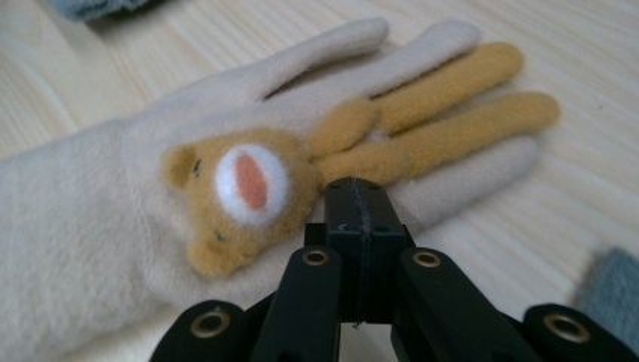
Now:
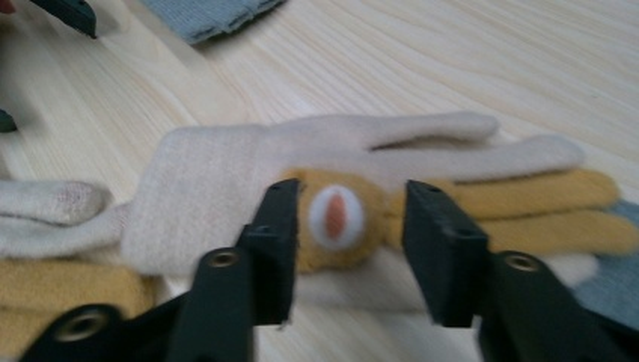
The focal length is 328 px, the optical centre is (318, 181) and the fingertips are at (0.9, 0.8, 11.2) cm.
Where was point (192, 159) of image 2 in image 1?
[30, 191]
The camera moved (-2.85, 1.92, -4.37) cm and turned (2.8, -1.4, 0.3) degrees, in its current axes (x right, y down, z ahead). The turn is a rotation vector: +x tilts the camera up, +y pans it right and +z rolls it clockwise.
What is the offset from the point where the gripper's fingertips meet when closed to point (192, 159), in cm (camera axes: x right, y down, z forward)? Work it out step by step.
Match in image 1: (30, 191)
Lens distortion: small
Without the rotation = (30, 191) rotated by (-2.8, 1.4, -0.3) degrees = (43, 208)
Shift in x = 43 - 192 = -149 px
Pixels from centre = 43 - 318 = -275 px
Depth = (focal length * move right - pixels from centre * move ahead) / shift = (328 * (-2.85) - (-275) * (-4.37)) / (-149) = (-934.8 - 1201.75) / (-149) = -2136.55 / (-149) = 14.3 cm
Right of the camera = (x - centre x) * depth / focal length = (192 - 318) * 14.3 / 328 = -5.5 cm
Down from the camera = (y - centre y) * depth / focal length = (159 - 181) * 14.3 / 328 = -1.0 cm
From the fingertips = (right, down, depth) - fingertips = (-5.5, -1.0, 14.3) - (0.9, 0.8, 11.2) = (-6.4, -1.8, 3.1) cm
Between the fingers? no
